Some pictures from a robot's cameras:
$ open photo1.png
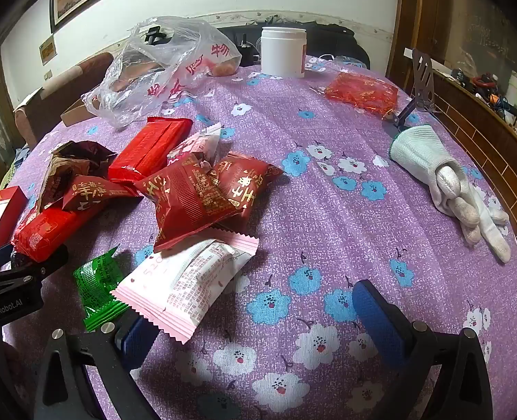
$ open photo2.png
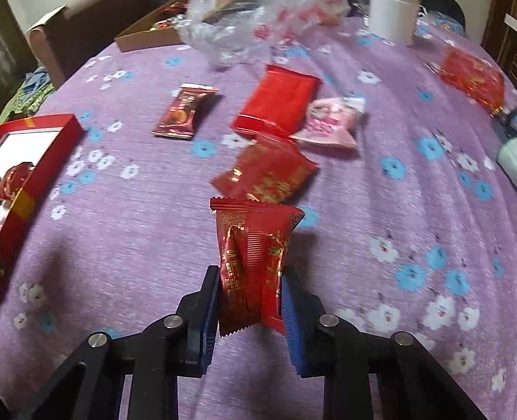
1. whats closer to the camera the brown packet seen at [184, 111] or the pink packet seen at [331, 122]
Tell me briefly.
the pink packet
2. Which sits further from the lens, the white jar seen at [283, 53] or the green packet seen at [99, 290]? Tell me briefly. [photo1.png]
The white jar, it's more distant.
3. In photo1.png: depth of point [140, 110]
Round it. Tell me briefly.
Point [140, 110] sits about 10 in away.
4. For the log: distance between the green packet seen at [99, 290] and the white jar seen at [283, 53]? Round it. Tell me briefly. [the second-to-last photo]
Roughly 16 in.
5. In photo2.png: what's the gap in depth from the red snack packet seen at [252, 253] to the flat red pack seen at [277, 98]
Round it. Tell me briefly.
I'd say 4 in.
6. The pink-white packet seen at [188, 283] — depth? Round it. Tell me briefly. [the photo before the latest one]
I'd say 3 in.
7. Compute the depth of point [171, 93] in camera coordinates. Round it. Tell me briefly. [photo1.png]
It's 10 in away.
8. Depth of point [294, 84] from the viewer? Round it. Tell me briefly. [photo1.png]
I'd say 11 in.
